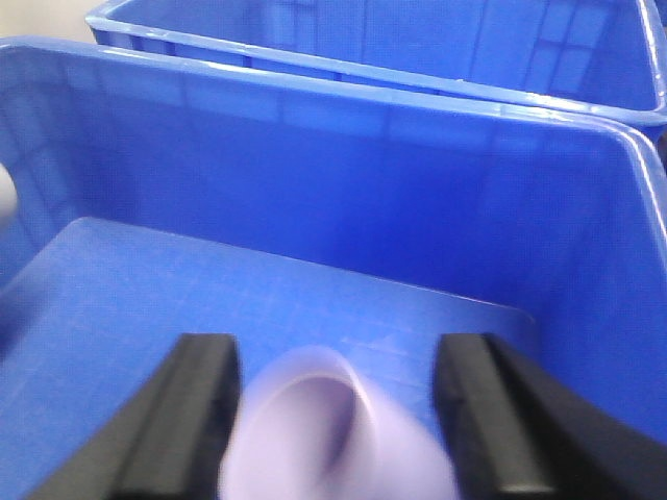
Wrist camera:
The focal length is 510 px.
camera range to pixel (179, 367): 10.8 centimetres
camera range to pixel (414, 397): 33.9 centimetres
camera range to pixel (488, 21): 58.6 centimetres
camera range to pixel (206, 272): 41.1 centimetres
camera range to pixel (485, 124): 30.3 centimetres
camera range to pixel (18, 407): 32.8 centimetres
